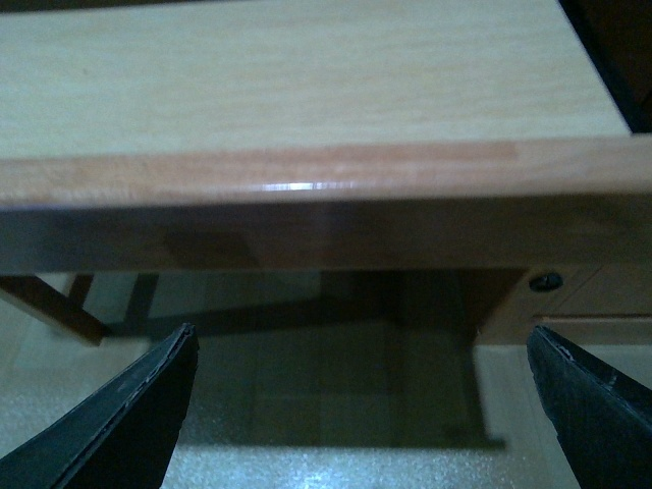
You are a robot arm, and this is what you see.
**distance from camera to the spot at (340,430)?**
Close to 70.5cm.

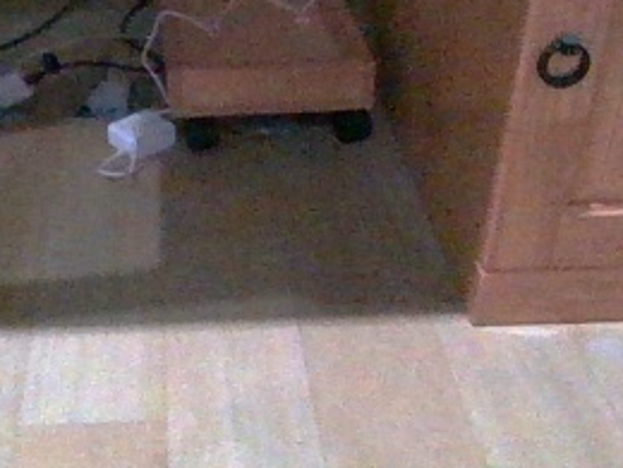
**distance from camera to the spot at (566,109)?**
Close to 82.5cm.

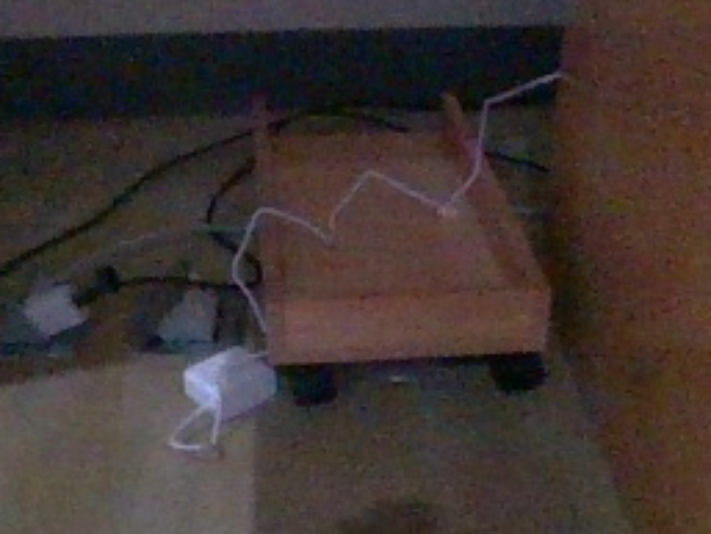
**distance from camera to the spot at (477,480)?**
Close to 91.1cm.

